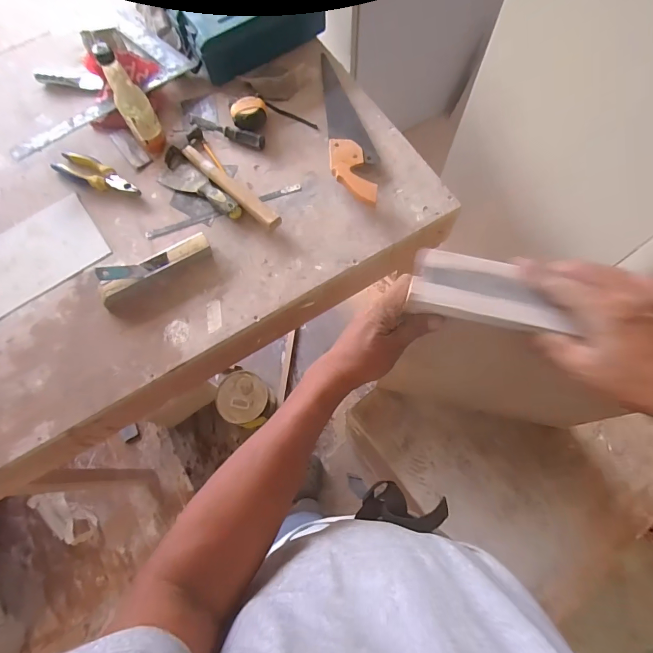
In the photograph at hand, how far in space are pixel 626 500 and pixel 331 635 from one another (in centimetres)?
74.9

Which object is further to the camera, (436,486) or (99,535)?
(99,535)

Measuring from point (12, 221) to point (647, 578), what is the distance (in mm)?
1780

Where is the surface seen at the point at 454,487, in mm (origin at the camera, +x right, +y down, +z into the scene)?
(244, 307, 752)

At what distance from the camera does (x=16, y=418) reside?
64.1 cm

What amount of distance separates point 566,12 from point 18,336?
110.6 centimetres

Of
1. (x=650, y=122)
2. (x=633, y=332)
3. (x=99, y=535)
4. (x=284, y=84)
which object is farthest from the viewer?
(x=99, y=535)

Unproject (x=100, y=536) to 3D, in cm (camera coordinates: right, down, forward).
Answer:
(-75.3, 70.1, 131.5)

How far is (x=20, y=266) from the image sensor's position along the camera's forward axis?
0.742m

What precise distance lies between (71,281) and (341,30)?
3.355ft

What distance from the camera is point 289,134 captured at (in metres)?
0.818

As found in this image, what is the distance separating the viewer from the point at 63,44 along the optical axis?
0.887 m

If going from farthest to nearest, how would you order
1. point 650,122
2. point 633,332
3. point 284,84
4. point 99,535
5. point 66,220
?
point 99,535 → point 284,84 → point 66,220 → point 650,122 → point 633,332

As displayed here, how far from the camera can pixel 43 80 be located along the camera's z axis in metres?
0.867

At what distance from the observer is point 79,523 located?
4.247 feet

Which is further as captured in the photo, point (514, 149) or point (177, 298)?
point (514, 149)

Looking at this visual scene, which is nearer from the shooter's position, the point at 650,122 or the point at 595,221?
the point at 650,122

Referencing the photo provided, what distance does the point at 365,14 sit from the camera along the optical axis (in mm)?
1270

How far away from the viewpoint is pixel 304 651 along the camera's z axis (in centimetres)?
21.8

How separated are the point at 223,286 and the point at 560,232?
734mm

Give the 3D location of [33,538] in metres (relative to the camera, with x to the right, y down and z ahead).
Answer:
(-0.973, 0.704, 1.310)

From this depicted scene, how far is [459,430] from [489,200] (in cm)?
57.2

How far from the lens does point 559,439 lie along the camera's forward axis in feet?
2.551
